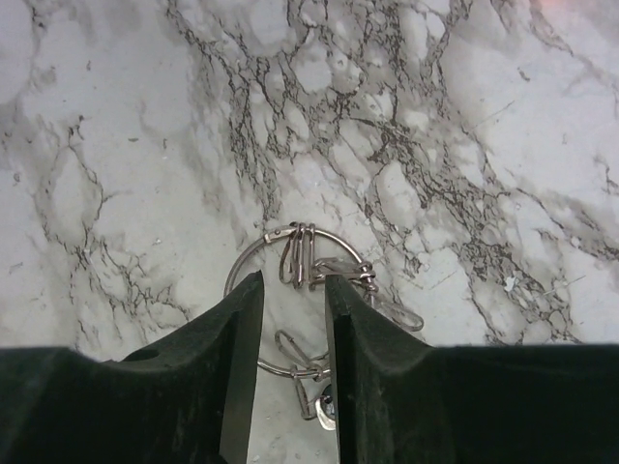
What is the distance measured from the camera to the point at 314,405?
21.9 cm

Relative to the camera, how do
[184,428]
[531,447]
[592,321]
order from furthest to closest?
[592,321] > [184,428] > [531,447]

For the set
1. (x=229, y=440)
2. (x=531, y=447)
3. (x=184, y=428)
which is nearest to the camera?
(x=531, y=447)

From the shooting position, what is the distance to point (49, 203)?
22.8cm

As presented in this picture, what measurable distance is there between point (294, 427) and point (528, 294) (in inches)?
6.19

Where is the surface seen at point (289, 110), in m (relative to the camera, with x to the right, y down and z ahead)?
(-0.013, -0.075, 0.230)

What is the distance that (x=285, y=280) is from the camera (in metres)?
0.22

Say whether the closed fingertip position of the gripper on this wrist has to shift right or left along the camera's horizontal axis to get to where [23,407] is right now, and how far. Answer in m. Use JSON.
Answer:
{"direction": "left", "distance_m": 0.017}

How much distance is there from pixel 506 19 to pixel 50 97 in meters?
0.29

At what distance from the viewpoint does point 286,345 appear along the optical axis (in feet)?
0.73

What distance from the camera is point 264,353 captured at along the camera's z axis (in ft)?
0.73

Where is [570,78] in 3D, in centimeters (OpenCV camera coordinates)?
(15.8, -9.5, 23.0)

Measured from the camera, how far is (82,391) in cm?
3.6

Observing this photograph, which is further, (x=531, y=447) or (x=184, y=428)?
(x=184, y=428)

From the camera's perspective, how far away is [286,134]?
229 mm

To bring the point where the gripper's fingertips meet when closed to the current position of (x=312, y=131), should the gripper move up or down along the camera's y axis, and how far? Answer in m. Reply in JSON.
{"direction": "up", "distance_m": 0.080}

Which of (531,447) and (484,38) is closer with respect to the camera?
(531,447)

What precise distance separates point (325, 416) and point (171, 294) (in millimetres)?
114

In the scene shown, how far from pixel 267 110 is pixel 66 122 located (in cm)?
12.4

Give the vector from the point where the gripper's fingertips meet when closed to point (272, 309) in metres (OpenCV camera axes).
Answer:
(-0.016, 0.026, 0.074)

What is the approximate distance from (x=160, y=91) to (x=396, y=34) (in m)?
0.15

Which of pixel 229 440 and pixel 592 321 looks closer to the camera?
pixel 229 440

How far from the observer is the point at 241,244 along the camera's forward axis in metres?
0.23

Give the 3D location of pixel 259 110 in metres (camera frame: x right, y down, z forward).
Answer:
(-0.031, -0.075, 0.231)

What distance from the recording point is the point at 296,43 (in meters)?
0.23

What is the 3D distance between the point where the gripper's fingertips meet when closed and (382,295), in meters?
0.09
